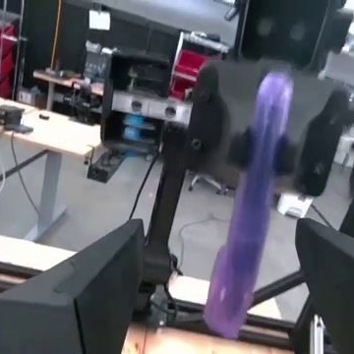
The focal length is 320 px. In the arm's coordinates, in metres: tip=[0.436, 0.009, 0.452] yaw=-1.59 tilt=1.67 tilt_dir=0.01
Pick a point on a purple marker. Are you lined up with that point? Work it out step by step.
Purple marker: pixel (250, 216)
Where the gripper would land if lowered vertically: (224, 235)
Error right in the image ≈ 0.004 m
Error up in the image ≈ -0.007 m, ignoring height (the point only appears above the landing spot because of the viewpoint)
Image right, in the arm's axes = (cos(yaw), sin(yaw)) = (cos(-1.59), sin(-1.59)) = (-0.019, -1.000)
Image up, in the arm's axes = (-sin(yaw), cos(yaw)) = (1.000, -0.019)
Move = error right · image right + error up · image up = 0.004 · (-0.019, -1.000) + (-0.007) · (1.000, -0.019) = (-0.007, -0.004) m
New position = tip + move = (0.436, 0.009) + (-0.007, -0.004) = (0.429, 0.005) m
Distance to move = √((-0.007)² + (-0.004)²) = 0.008 m
Lined up (within 0.02 m)? 0.008 < 0.02, so yes
